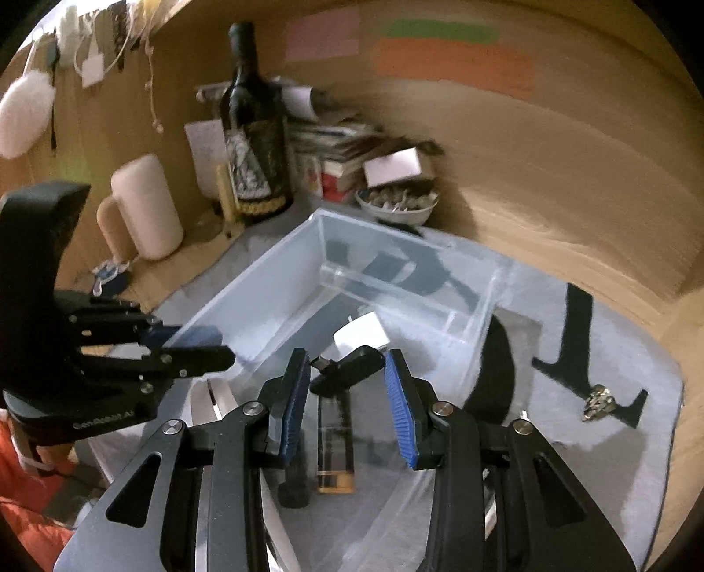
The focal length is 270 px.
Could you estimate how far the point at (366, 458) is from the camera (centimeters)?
Around 15.5 cm.
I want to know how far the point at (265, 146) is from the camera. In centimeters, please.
Maybe 25.8 cm.
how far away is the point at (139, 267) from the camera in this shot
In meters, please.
About 0.327 m.
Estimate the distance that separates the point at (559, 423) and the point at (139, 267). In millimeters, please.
Straight line: 540 mm.
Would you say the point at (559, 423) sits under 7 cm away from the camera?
no
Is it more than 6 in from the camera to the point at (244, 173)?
yes
